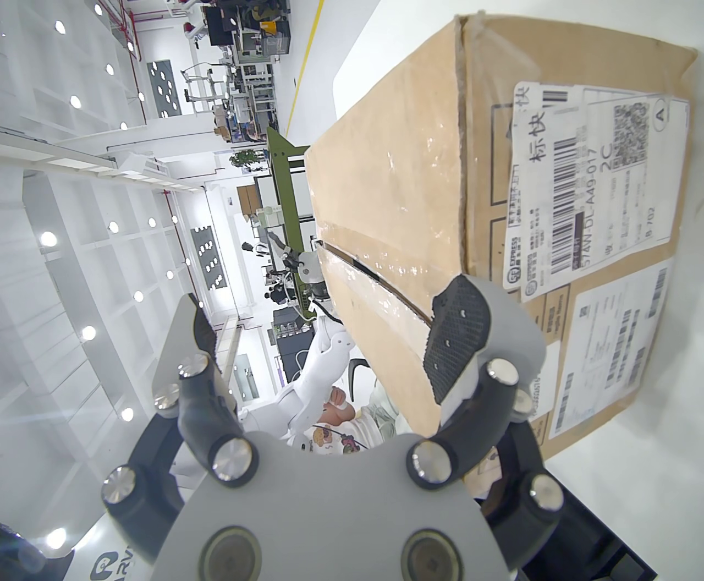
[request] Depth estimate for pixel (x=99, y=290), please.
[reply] 4260 mm
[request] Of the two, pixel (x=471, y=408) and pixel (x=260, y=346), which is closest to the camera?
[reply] pixel (x=471, y=408)
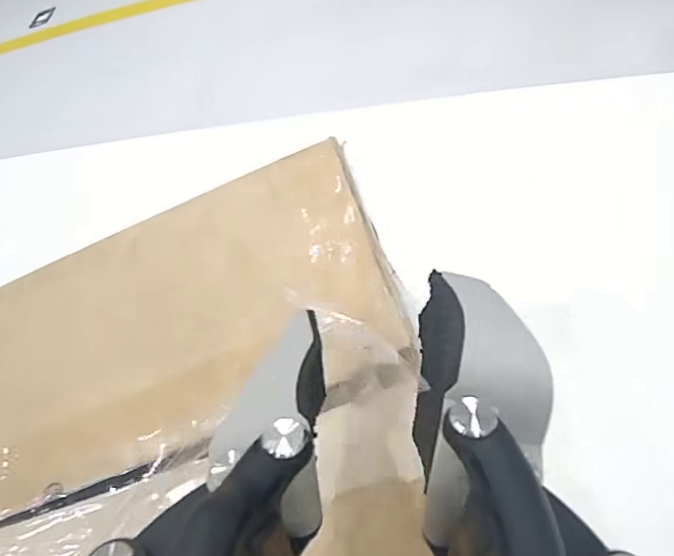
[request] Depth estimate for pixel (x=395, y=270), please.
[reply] 373 mm
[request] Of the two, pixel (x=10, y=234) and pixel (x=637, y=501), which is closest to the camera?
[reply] pixel (x=637, y=501)
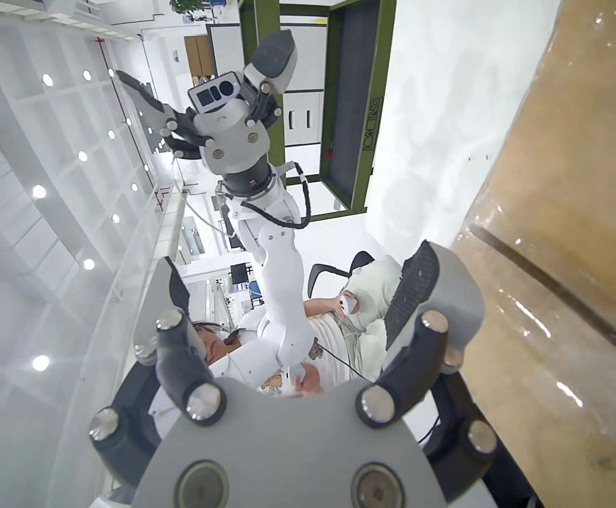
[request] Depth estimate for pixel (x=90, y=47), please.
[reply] 4627 mm
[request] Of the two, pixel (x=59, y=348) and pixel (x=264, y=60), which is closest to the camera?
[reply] pixel (x=264, y=60)
